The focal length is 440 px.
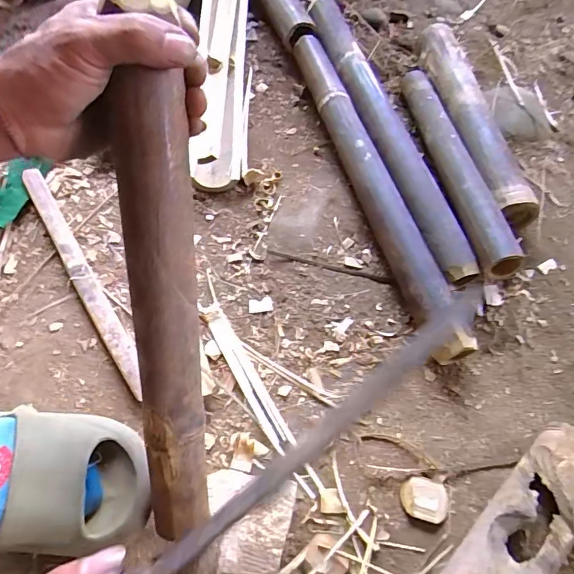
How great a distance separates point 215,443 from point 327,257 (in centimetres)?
25.8

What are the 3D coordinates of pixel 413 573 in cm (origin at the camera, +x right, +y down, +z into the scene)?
(11.5, 26.1, 40.3)

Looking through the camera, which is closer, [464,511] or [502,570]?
[502,570]

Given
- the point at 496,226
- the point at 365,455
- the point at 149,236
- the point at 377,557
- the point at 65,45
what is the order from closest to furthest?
the point at 65,45 → the point at 149,236 → the point at 377,557 → the point at 365,455 → the point at 496,226

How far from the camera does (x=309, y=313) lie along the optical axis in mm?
535

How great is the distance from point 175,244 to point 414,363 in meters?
0.338

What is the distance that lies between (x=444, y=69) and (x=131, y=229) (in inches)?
24.65

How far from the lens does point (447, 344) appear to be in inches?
18.75

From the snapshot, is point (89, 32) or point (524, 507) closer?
point (89, 32)

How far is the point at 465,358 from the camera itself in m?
0.518

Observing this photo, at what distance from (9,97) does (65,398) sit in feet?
1.117

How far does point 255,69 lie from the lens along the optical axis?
728 millimetres

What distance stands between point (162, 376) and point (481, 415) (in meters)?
0.355

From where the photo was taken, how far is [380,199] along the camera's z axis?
1.892 ft

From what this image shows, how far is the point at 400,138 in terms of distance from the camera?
629mm

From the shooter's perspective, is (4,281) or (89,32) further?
(4,281)

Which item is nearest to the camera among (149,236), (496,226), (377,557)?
(149,236)

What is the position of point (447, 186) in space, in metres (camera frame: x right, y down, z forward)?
(0.211, -0.131, 0.581)

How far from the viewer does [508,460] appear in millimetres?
458

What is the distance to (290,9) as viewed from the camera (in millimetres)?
746

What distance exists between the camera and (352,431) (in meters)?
0.468

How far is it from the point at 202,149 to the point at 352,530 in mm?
473

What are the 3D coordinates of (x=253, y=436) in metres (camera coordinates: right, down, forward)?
(-0.035, 0.156, 0.464)
